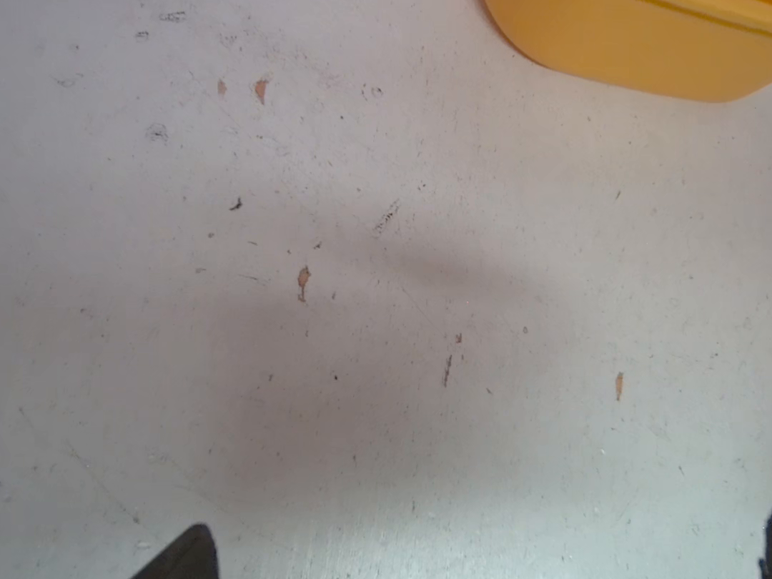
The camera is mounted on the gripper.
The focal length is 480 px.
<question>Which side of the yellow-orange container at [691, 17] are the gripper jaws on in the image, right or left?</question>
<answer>Left.</answer>
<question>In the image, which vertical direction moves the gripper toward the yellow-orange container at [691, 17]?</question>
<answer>Up.</answer>
